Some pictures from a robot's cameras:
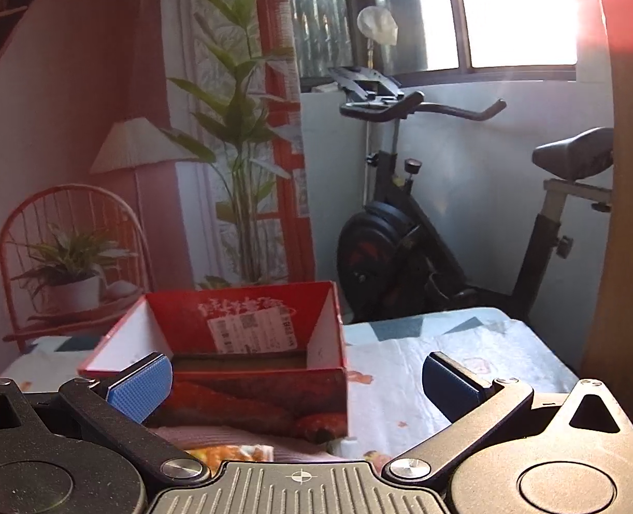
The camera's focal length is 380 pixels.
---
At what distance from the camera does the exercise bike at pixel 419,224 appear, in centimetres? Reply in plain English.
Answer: Along the camera's viewing axis, the exercise bike at pixel 419,224 is 117.6 cm out.
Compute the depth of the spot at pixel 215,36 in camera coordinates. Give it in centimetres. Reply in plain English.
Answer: The photo places the spot at pixel 215,36 at a depth of 90.8 cm.
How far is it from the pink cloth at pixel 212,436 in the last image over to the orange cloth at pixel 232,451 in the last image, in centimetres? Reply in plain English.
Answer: From the pink cloth at pixel 212,436 in the last image to the orange cloth at pixel 232,451 in the last image it is 4.5 cm.
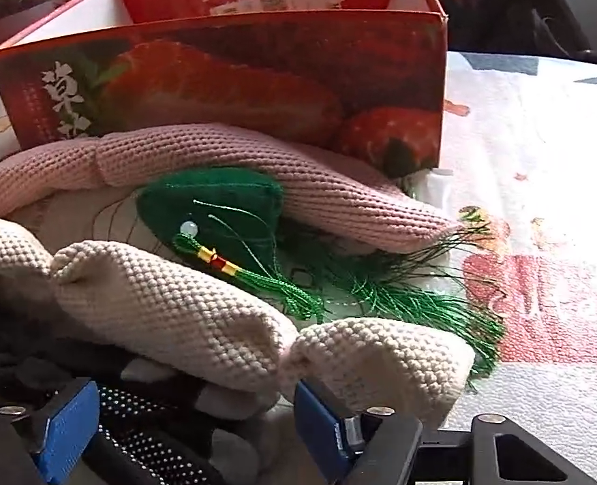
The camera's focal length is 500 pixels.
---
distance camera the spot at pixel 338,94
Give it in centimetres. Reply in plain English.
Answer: In this image, the depth of the spot at pixel 338,94 is roughly 29.0 cm.
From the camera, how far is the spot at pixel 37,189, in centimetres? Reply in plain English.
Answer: Along the camera's viewing axis, the spot at pixel 37,189 is 28.0 cm out.
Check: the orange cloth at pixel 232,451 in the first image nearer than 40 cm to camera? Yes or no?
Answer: yes
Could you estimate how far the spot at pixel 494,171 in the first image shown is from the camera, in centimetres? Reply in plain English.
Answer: The spot at pixel 494,171 in the first image shown appears at a camera distance of 117.0 cm.
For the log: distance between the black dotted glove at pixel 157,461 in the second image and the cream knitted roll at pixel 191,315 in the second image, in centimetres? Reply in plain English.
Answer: The actual distance between the black dotted glove at pixel 157,461 in the second image and the cream knitted roll at pixel 191,315 in the second image is close to 6.2 cm.
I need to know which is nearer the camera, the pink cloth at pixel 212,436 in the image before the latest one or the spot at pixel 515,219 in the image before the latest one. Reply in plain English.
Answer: When the pink cloth at pixel 212,436 in the image before the latest one and the spot at pixel 515,219 in the image before the latest one are compared by distance to the camera, the closer is the pink cloth at pixel 212,436 in the image before the latest one.
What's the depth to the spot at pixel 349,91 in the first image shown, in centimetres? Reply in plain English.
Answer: The range from the camera to the spot at pixel 349,91 in the first image shown is 114.7 cm.
